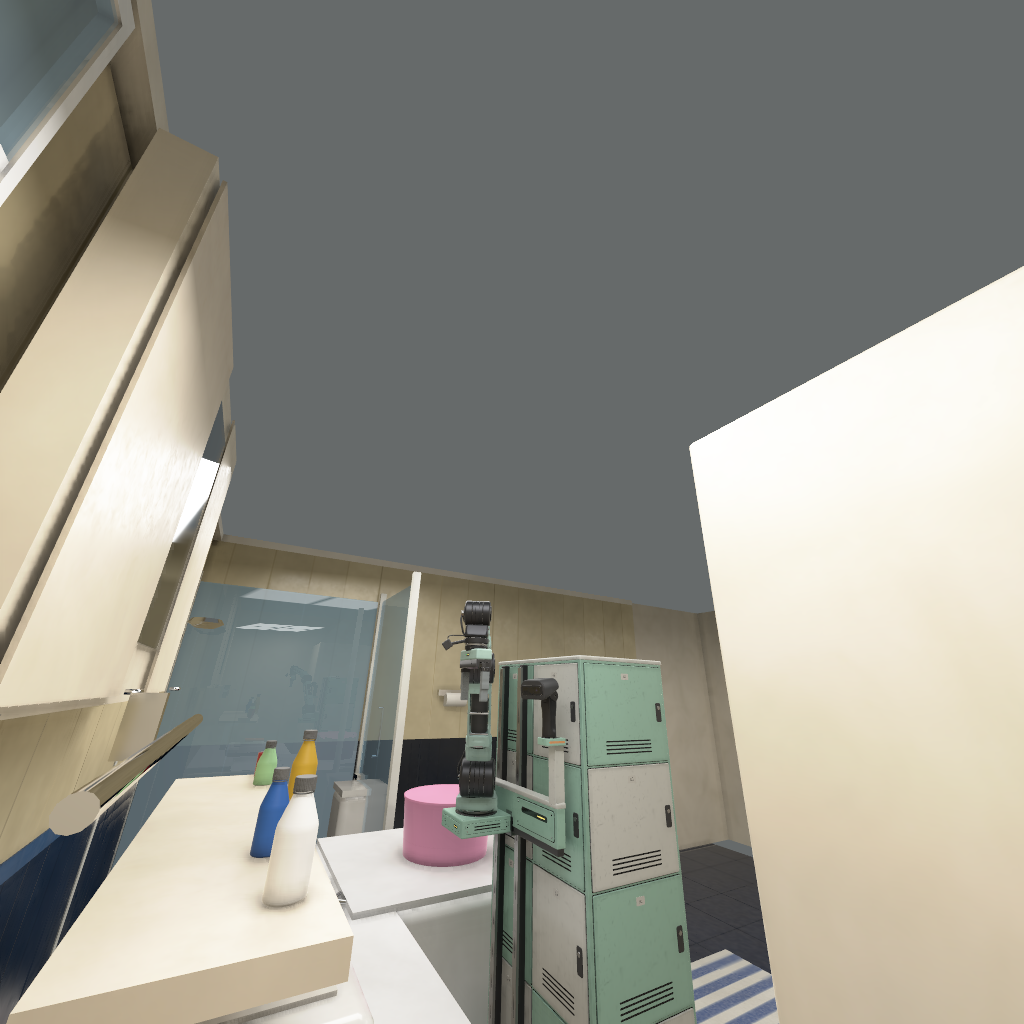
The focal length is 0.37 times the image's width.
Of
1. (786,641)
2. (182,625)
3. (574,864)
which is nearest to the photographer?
(786,641)

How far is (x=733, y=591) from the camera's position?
0.931 meters

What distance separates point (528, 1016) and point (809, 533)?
62.40 inches

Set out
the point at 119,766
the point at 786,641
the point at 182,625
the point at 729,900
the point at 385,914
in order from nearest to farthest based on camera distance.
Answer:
the point at 119,766, the point at 786,641, the point at 385,914, the point at 182,625, the point at 729,900

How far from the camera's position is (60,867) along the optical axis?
1.661 metres

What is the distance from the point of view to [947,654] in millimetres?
624

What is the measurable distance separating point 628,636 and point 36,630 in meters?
5.336

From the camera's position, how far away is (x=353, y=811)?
9.775 ft

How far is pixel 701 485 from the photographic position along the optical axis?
106.4cm

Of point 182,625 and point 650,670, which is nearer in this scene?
point 650,670

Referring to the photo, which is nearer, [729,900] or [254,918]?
[254,918]

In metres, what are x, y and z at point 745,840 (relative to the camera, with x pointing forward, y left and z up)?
(5.050, -2.759, -3.881)

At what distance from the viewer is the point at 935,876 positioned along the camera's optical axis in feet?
1.927

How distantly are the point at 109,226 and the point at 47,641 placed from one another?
27.39 inches

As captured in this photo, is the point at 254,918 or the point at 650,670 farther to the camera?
the point at 650,670

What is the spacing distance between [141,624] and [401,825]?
3.227 metres

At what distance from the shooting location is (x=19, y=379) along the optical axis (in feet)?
2.015

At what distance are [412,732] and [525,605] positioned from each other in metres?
1.667

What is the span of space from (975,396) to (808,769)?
0.661 metres

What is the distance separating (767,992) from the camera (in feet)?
8.169

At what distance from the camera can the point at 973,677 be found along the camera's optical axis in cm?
59.7

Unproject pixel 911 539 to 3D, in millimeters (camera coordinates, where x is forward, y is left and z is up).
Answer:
(688, -643, -44)

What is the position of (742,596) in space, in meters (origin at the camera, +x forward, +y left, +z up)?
(0.911, -0.491, -0.180)
